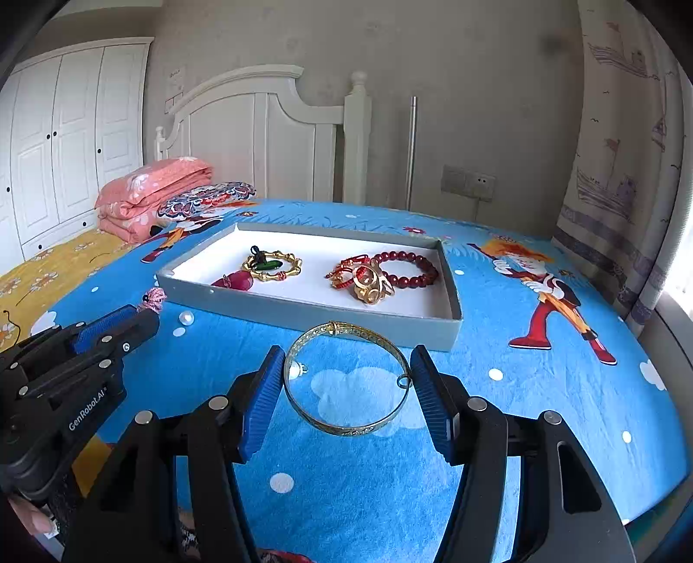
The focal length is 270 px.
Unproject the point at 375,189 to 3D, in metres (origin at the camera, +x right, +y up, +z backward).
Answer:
(0.095, 0.344, -0.904)

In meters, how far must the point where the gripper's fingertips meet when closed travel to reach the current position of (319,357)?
0.069

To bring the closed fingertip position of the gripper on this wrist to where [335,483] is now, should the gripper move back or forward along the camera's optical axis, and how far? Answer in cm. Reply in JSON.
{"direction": "back", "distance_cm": 1.8}

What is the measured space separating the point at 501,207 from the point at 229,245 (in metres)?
0.790

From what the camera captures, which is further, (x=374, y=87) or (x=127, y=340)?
(x=374, y=87)

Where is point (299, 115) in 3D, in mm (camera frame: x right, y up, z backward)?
(-183, 640, -842)

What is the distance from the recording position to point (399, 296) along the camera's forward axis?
264 millimetres

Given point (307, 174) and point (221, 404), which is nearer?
point (221, 404)

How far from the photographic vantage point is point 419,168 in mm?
804

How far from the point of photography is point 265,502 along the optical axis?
0.097 m

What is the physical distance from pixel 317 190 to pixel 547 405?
0.966m

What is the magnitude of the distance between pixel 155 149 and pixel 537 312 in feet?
7.006

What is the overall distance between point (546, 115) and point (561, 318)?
0.730m

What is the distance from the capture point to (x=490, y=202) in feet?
2.445

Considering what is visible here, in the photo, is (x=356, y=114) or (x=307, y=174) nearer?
(x=356, y=114)

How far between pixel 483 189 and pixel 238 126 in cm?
104.3

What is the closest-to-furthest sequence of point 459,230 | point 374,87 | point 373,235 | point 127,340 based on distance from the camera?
point 127,340, point 373,235, point 459,230, point 374,87

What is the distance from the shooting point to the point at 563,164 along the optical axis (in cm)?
56.6

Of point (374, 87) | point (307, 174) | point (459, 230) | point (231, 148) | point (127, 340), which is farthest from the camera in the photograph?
point (231, 148)

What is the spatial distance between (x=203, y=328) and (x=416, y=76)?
3.017 ft

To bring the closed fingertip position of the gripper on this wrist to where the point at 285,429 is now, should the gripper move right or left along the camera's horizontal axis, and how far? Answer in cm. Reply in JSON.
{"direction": "left", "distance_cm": 3.8}

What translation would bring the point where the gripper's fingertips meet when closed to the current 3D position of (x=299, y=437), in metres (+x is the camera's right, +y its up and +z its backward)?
(-0.029, -0.051, -0.006)

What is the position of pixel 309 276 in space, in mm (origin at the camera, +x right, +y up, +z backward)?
(-42, 10, -290)

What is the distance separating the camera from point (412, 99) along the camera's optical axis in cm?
63.5

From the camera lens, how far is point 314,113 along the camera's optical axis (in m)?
0.814

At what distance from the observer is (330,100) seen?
0.814 meters

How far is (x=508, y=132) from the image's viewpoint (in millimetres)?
615
